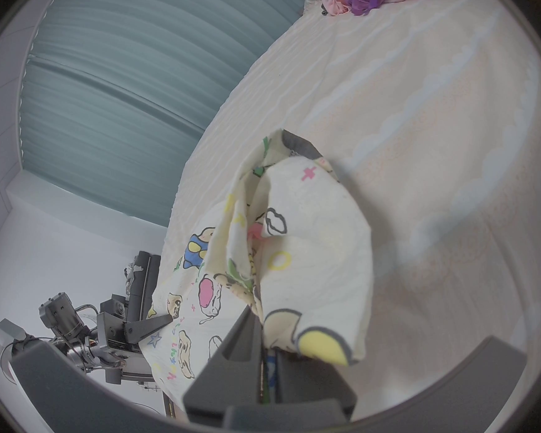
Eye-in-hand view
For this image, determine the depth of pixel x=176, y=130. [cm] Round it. About 126 centimeters.
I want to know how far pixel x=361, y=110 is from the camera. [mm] Roughly 118 millimeters from the viewpoint.
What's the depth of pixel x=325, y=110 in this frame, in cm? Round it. Maybe 15 centimeters.
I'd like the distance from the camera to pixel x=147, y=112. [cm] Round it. 105 centimeters, roughly.
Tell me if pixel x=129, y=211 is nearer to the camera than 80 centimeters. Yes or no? no
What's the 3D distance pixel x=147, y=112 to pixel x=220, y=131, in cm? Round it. They're about 118 centimeters apart.
